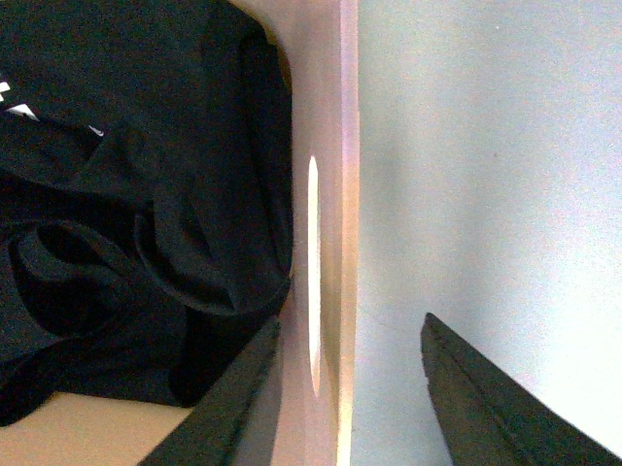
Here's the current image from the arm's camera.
**Need depth of the spot at pixel <401, 60> from the camera. [millimeters] Answer in a sentence.**
The distance from the camera to the spot at pixel <401, 60> is 280 mm.

**What is the distance between the spot at pixel <75, 282> and the spot at pixel <176, 338>, measured point to point? [millimeters] Answer in a sentence.**
Measured point to point, the spot at pixel <75, 282> and the spot at pixel <176, 338> are 73 mm apart.

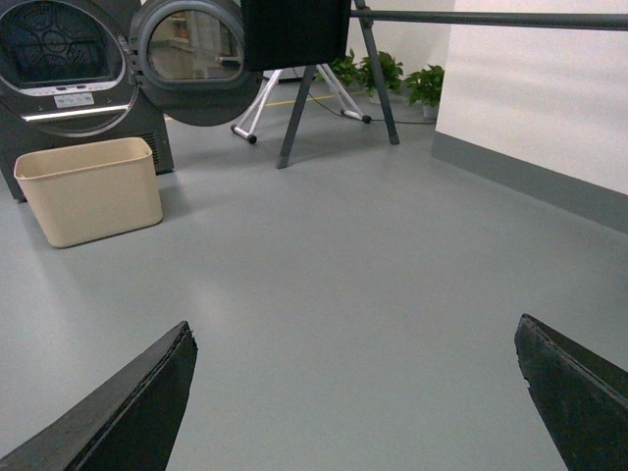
**Need depth of the spot at pixel <167, 339> from the camera. [millimeters] Answer in a sentence.**
The distance from the camera to the spot at pixel <167, 339> is 90 mm.

**What is the distance between the spot at pixel <171, 349> and the spot at pixel <520, 351>, measured point to point? [millimeters] Answer in a sentence.**
Measured point to point, the spot at pixel <171, 349> and the spot at pixel <520, 351> are 84 mm apart.

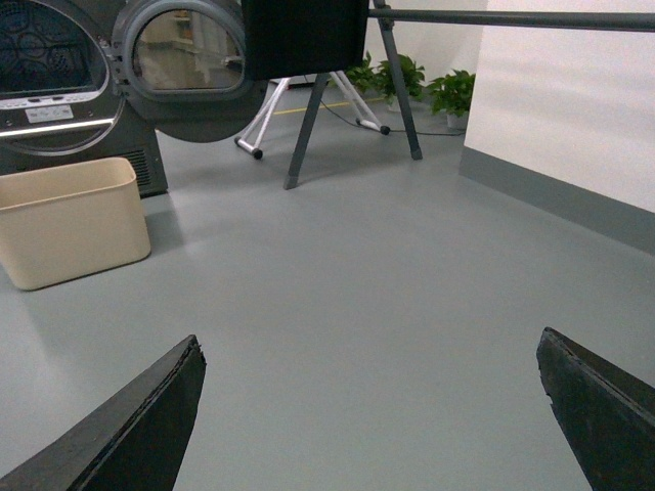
**Need depth of the spot at pixel <622, 374> from the camera. [millimeters] Answer in a sentence.**
The distance from the camera to the spot at pixel <622, 374> is 78 mm.

**What is the distance between the spot at pixel <544, 364> and the spot at pixel <142, 434>, measured point to point? [millimeters] Answer in a sentence.**
Measured point to point, the spot at pixel <544, 364> and the spot at pixel <142, 434> are 88 mm apart.

